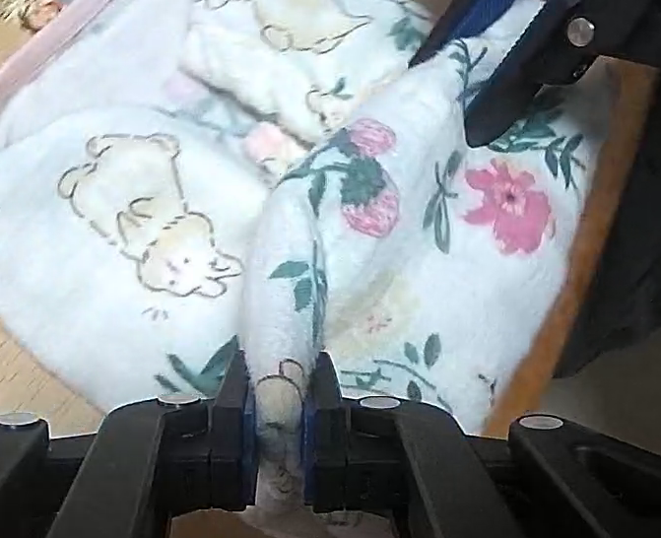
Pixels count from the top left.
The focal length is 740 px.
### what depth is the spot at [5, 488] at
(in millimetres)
roughly 77 millimetres

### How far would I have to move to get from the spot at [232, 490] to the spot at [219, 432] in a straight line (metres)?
roughly 0.010 metres

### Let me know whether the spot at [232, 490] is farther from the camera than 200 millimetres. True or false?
false

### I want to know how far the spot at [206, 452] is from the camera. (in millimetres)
roughly 106 millimetres

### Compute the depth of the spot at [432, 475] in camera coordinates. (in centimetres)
roughly 8.8 centimetres

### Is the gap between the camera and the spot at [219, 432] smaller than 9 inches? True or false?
true

